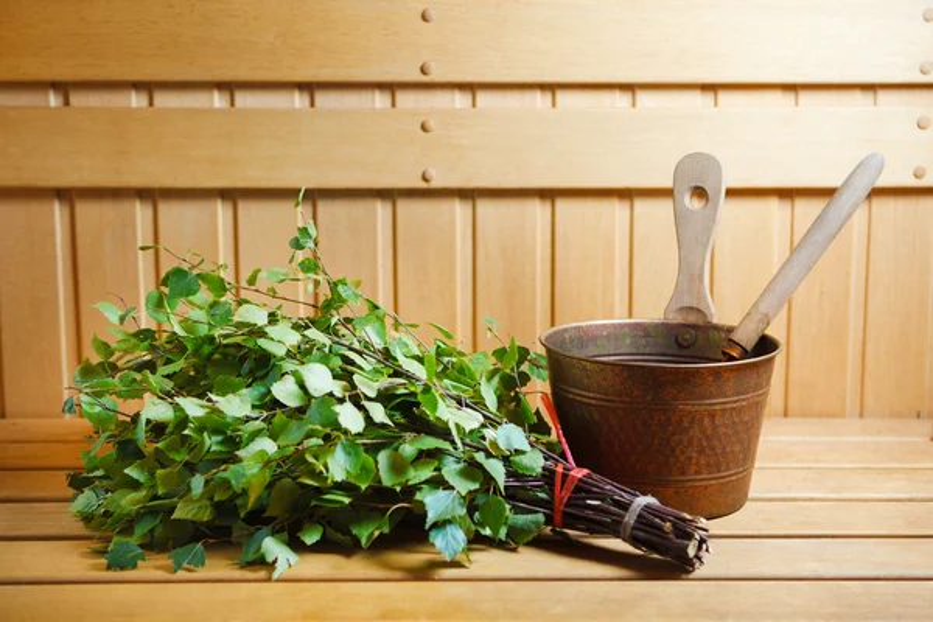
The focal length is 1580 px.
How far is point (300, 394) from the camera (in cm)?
148.9
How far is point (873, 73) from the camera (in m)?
1.89
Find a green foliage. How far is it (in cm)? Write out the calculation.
Pixel: (296, 423)
Opposite edges: (62, 409), (548, 437)
Apparent size = √((548 − 62)² + (437 − 409)²) = 487 px
True size ≈ 46.8 cm
Distance = focal length × true size / apparent size = 1580 × 46.8 / 487 = 151.8 cm
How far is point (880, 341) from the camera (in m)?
1.95
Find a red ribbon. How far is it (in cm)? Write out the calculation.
Pixel: (559, 478)
Opposite edges: (549, 395), (562, 526)
Apparent size = √((562 − 549)² + (526 − 395)²) = 132 px
True size ≈ 12.7 cm
Distance = focal length × true size / apparent size = 1580 × 12.7 / 132 = 152.0 cm
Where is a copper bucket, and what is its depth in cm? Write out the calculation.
Pixel: (669, 378)
Opposite edges: (660, 499), (684, 157)
Apparent size = √((684 − 660)² + (499 − 157)²) = 343 px
True size ≈ 34.2 cm
Distance = focal length × true size / apparent size = 1580 × 34.2 / 343 = 157.5 cm
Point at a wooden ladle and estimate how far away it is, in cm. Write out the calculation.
Pixel: (804, 257)
Opposite edges: (726, 359), (880, 154)
Apparent size = √((880 − 726)² + (359 − 154)²) = 256 px
True size ≈ 26.2 cm
Distance = focal length × true size / apparent size = 1580 × 26.2 / 256 = 161.7 cm
